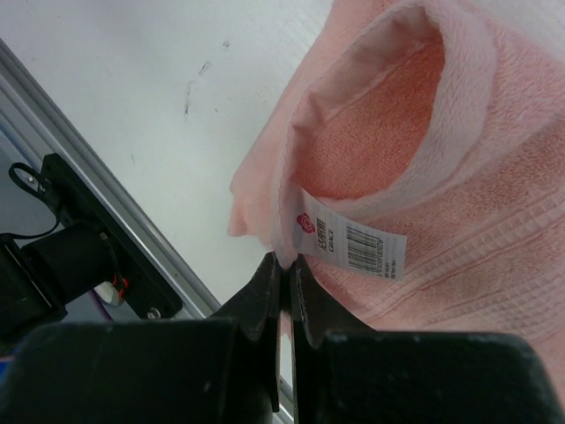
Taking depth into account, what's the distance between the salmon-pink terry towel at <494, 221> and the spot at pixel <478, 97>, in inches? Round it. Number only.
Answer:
2
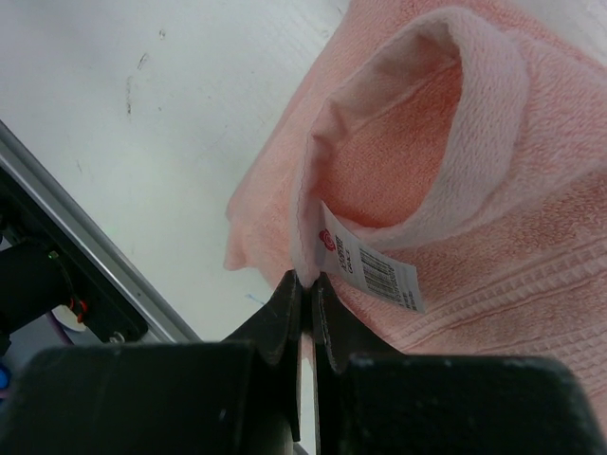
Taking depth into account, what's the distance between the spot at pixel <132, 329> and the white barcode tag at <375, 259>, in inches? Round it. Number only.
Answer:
10
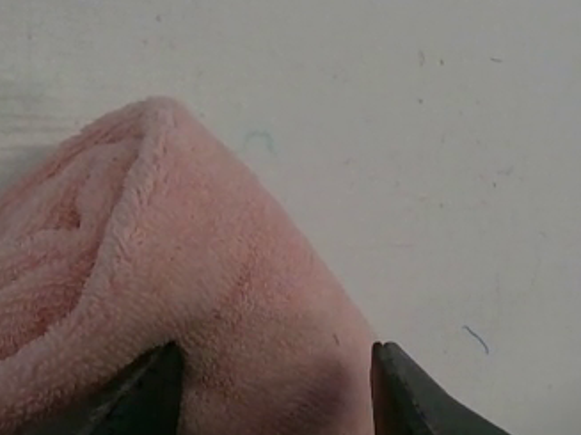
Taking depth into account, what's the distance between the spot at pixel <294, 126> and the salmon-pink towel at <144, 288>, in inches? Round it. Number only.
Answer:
6
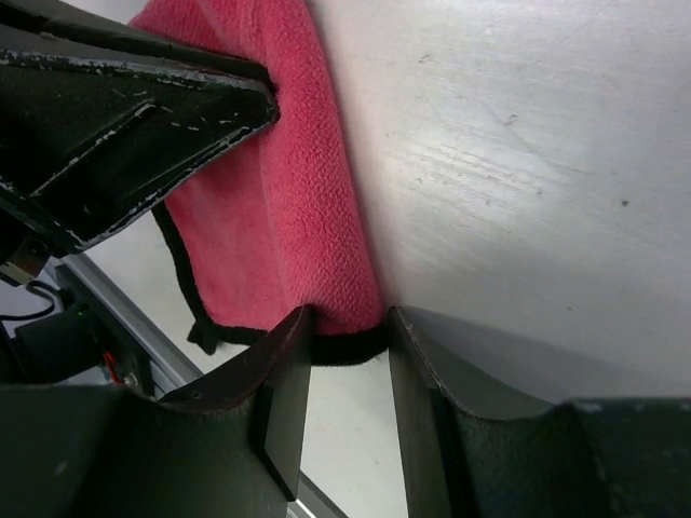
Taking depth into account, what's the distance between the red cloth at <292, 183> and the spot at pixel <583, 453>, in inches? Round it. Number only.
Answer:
5
